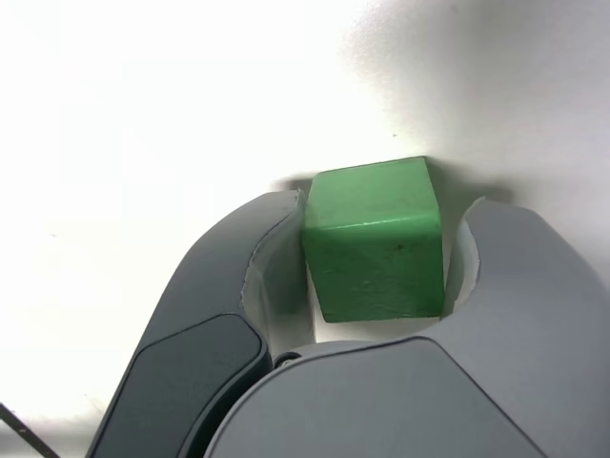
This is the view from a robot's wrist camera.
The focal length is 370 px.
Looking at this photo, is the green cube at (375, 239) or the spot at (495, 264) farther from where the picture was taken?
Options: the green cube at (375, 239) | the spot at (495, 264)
the green cube at (375, 239)
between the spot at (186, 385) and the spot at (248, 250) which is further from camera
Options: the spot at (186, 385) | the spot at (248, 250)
the spot at (248, 250)
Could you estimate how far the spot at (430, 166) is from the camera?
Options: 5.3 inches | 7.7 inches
5.3 inches
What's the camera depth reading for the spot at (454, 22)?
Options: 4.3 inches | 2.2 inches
4.3 inches
